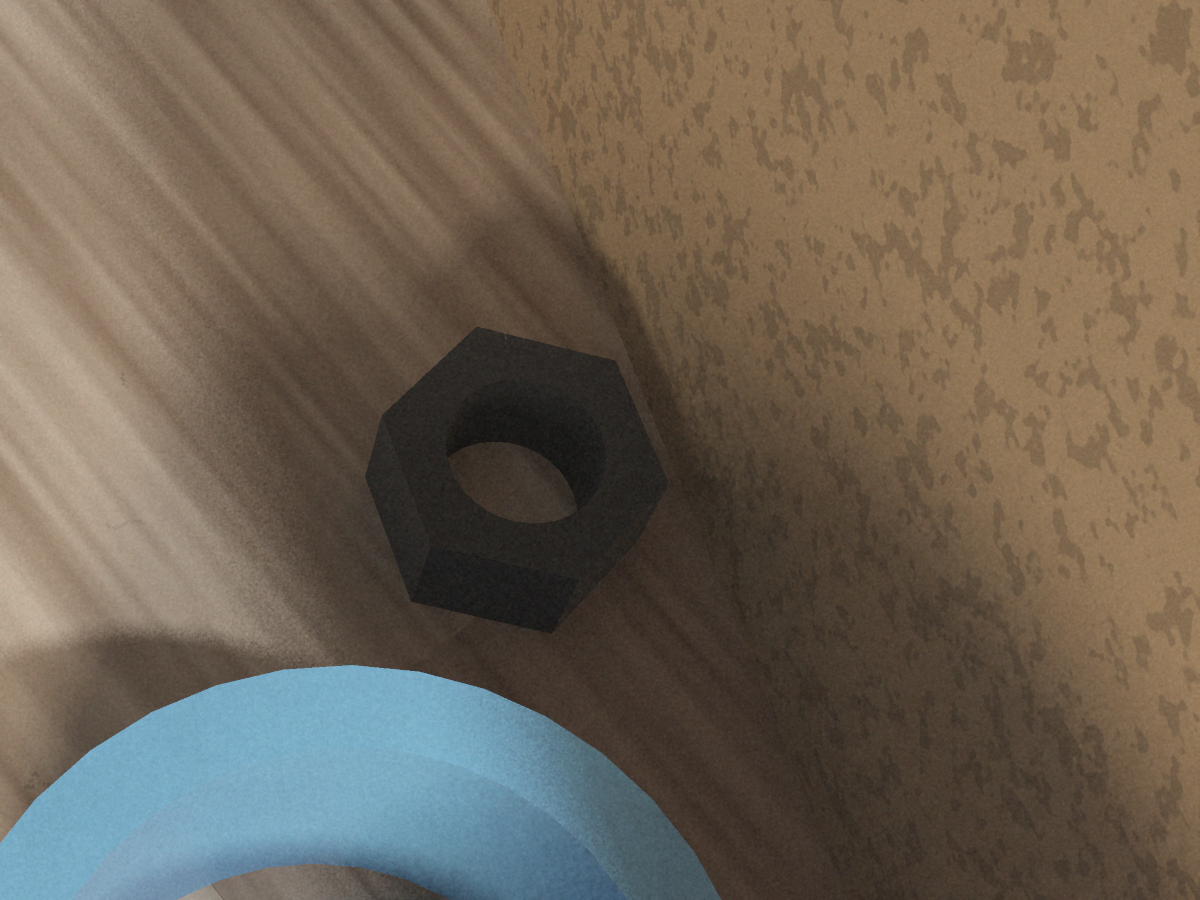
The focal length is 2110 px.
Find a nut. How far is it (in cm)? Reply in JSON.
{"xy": [540, 418], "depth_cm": 33.2}
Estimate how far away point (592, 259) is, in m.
0.360
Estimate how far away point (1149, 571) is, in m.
0.226
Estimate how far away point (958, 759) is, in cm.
27.5
